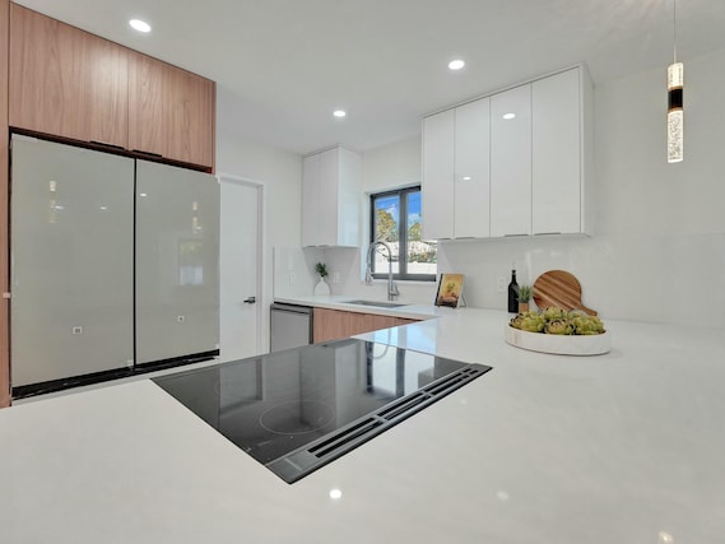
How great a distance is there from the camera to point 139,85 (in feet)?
6.55

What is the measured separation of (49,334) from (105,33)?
5.01 ft

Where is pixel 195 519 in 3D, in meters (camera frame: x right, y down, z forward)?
(-0.20, 0.29, 0.42)

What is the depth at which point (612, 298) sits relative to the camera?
2101mm

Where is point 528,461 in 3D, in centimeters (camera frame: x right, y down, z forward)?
(26, 30, 54)

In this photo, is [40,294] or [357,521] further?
[40,294]

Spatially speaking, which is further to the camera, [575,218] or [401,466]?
[575,218]

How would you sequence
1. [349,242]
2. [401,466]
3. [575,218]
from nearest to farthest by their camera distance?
[401,466] → [575,218] → [349,242]

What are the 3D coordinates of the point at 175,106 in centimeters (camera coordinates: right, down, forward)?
(-111, -98, 213)

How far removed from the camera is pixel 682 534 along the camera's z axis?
39 centimetres

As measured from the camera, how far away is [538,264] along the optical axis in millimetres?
2392

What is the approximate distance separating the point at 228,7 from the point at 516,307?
2353 millimetres

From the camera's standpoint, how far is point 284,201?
362 cm

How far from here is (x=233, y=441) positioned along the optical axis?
632mm

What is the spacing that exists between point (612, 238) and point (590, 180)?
1.28 feet

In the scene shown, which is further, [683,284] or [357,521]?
[683,284]

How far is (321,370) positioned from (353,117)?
7.48 ft

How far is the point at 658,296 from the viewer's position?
195cm

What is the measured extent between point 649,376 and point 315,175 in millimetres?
3226

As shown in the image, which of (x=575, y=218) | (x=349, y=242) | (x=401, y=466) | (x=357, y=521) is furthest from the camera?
(x=349, y=242)

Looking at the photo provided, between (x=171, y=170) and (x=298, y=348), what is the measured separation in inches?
55.9

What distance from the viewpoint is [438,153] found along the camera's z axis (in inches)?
101

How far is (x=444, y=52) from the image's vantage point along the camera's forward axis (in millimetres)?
1908
